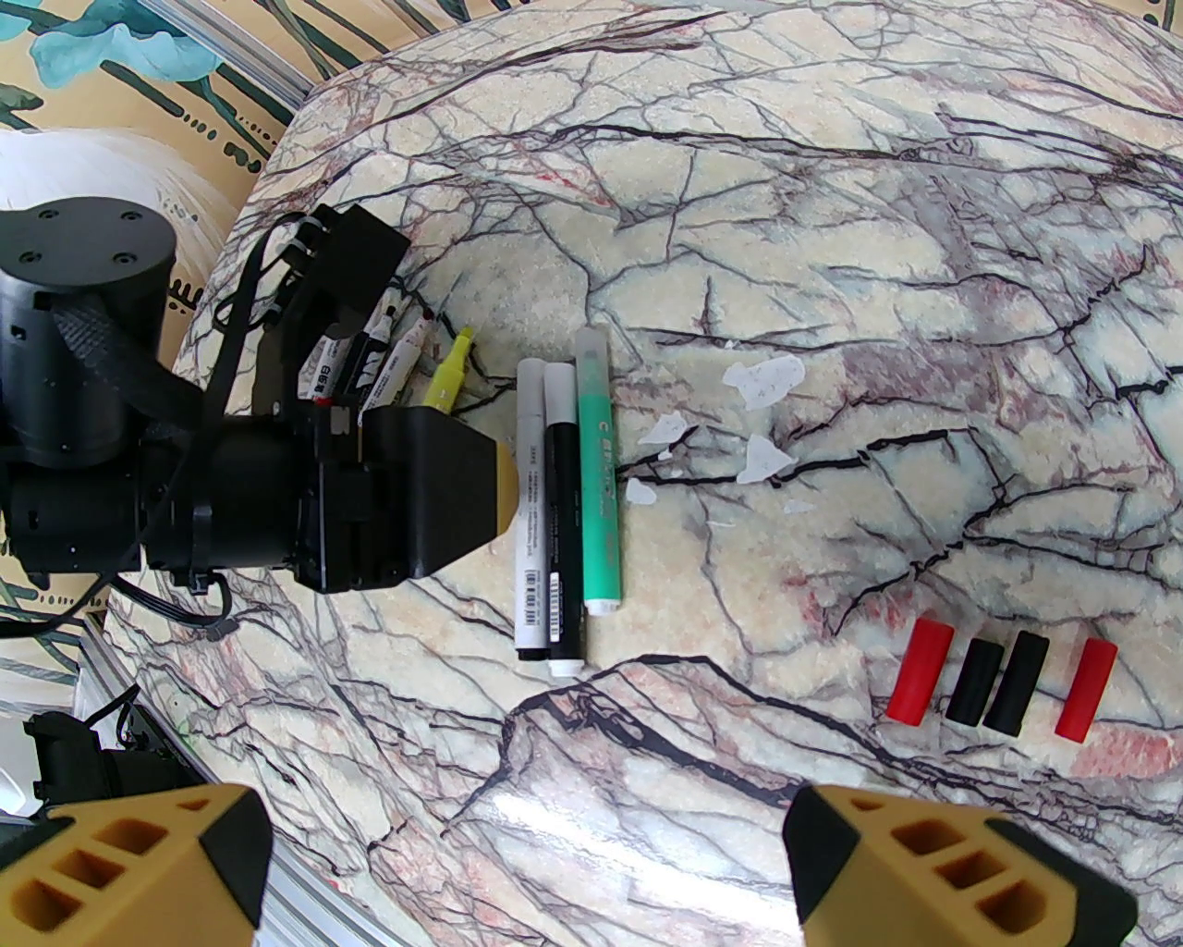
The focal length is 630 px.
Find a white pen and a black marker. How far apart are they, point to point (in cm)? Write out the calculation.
White pen: at (531, 643), depth ≈ 26.1 cm
Black marker: at (565, 544), depth ≈ 26.7 cm
Gap in the image plane ≈ 4.4 cm
Depth gap = 26.7 − 26.1 = 0.6 cm
Straight-line distance = √(gap in the image plane² + depth gap²) = √(4.4² + 0.6²) = 4.4 cm
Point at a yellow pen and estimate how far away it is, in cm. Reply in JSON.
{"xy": [445, 386], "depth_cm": 33.0}
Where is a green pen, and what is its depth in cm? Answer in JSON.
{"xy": [597, 438], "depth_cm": 27.4}
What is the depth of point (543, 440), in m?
0.29
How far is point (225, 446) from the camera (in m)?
0.18
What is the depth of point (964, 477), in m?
0.20
